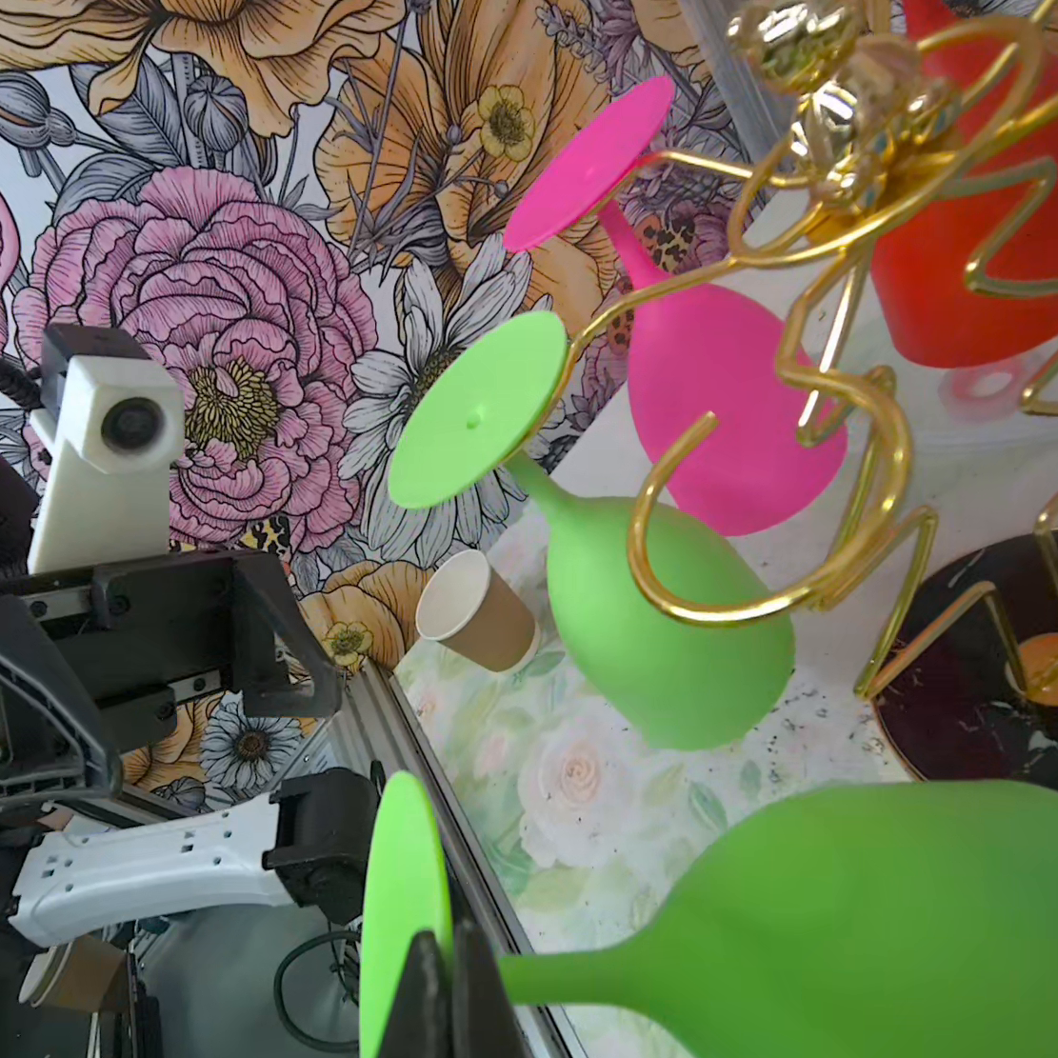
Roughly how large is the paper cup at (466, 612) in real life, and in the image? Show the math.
Actual size ~ 10.8 cm
Edges: (434, 575), (513, 667)
Size in pixels = sqrt((513 - 434)**2 + (667 - 575)**2) = 121 px
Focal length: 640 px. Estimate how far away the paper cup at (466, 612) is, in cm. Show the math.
Depth = focal length * actual size / size in pixels = 640 * 10.8 / 121 = 57.1 cm
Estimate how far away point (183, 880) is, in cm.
43.5
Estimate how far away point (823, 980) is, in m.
0.12
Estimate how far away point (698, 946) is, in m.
0.13
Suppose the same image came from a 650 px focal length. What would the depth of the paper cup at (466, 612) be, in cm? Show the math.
Depth = focal length * actual size / size in pixels = 650 * 10.8 / 121 = 58.0 cm
